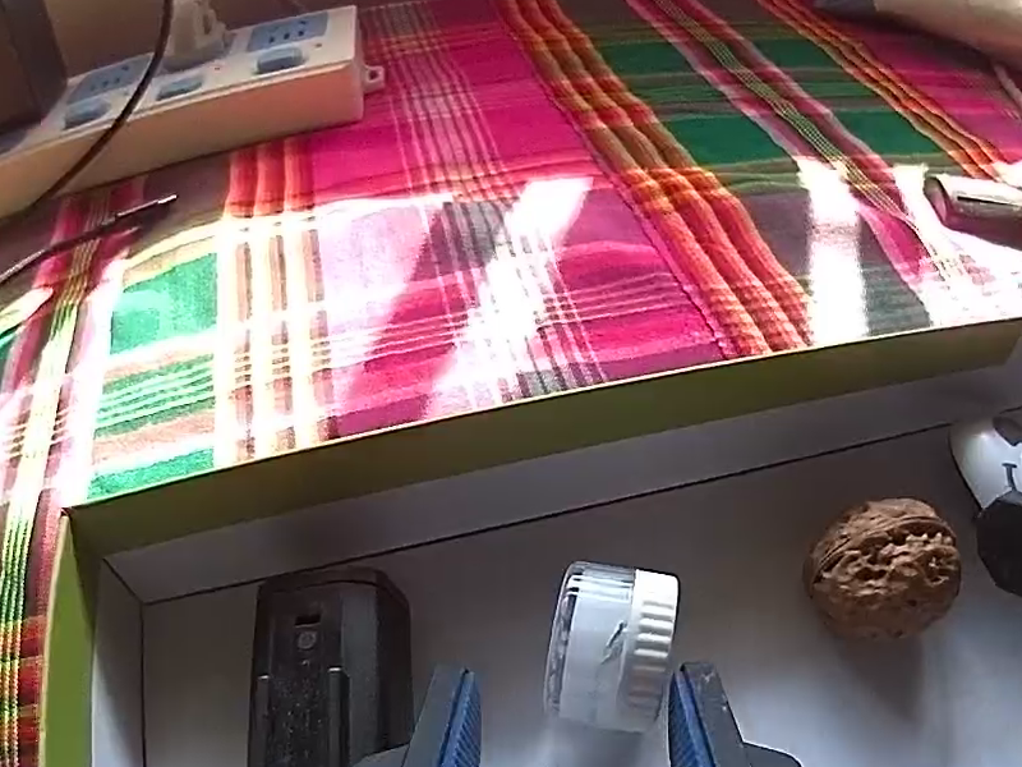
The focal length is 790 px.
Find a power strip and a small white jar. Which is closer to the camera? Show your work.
Power strip: pixel (90, 118), depth ≈ 23.7 cm
Small white jar: pixel (611, 660), depth ≈ 11.7 cm
Compare the depths: 11.7 < 23.7
Answer: small white jar
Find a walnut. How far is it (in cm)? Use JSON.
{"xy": [885, 570], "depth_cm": 13.1}
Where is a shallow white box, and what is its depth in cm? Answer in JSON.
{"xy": [572, 449], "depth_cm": 14.6}
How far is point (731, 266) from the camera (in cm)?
21.5
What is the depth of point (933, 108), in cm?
29.4
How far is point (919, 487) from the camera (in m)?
0.167
